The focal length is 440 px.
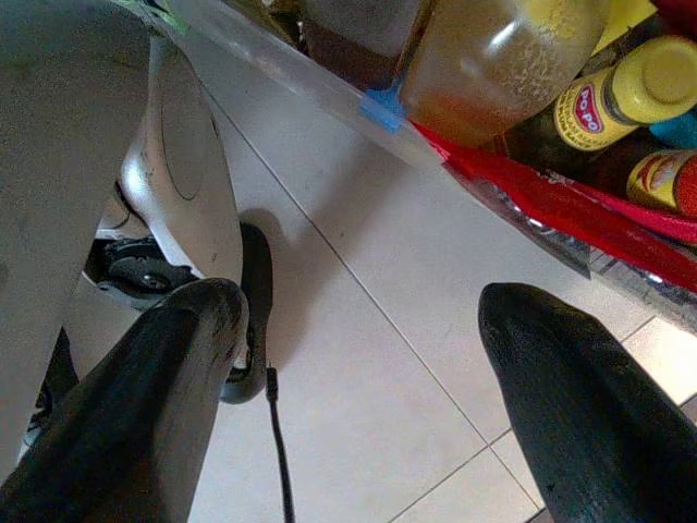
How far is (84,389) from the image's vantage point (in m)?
0.06

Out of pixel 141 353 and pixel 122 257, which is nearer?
pixel 141 353

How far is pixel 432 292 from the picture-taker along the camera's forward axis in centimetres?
58.3

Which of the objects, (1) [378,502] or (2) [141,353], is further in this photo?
(1) [378,502]

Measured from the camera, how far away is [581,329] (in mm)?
71

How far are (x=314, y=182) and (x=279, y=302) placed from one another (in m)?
0.16

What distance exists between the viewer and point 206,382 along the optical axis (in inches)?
3.17

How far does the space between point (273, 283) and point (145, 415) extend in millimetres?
549

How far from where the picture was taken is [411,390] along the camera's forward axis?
601mm

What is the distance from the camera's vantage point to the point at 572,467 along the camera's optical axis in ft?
0.22

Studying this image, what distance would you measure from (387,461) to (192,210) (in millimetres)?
513

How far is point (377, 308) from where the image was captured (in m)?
0.59

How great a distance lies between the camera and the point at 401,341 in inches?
23.42

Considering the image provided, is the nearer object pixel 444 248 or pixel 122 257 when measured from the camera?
pixel 122 257

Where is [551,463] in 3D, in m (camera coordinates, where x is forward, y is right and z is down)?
(0.073, 0.032, 0.033)

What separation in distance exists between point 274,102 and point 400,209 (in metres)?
0.20

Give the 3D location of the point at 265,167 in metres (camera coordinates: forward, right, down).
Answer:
(0.590, -0.108, -0.115)
